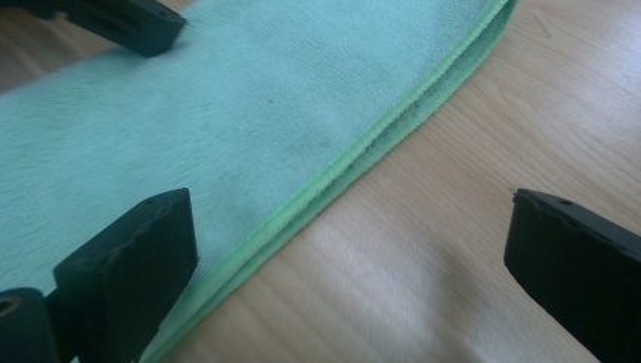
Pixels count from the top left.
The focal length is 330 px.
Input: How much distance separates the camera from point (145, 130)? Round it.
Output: 12 cm
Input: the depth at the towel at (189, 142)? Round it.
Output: 12 cm
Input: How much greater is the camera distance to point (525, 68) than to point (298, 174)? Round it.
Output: 3 cm
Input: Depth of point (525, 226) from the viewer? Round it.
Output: 8 cm
